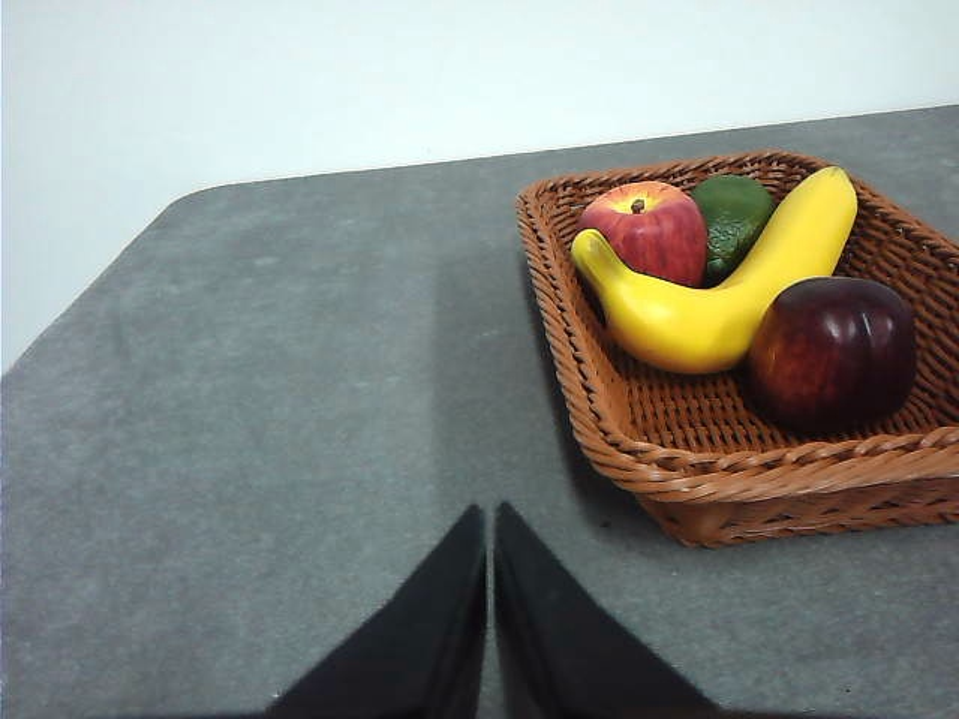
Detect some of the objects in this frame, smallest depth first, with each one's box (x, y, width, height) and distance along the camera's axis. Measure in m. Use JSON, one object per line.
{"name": "dark red apple", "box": [748, 277, 169, 156], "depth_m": 0.261}
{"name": "brown wicker basket", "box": [517, 150, 442, 397], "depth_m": 0.290}
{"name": "yellow banana", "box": [571, 166, 286, 207], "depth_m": 0.295}
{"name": "dark red apple", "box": [577, 181, 132, 107], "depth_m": 0.335}
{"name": "green avocado", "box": [689, 174, 86, 112], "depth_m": 0.379}

